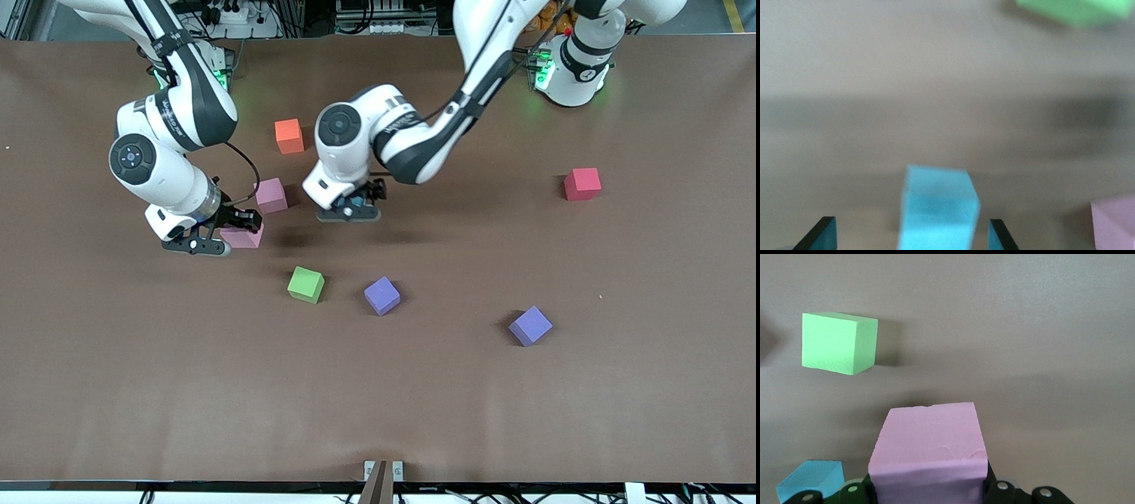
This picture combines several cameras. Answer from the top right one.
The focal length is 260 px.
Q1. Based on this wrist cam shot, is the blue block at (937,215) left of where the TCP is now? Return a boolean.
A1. False

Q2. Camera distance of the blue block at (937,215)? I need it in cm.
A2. 21

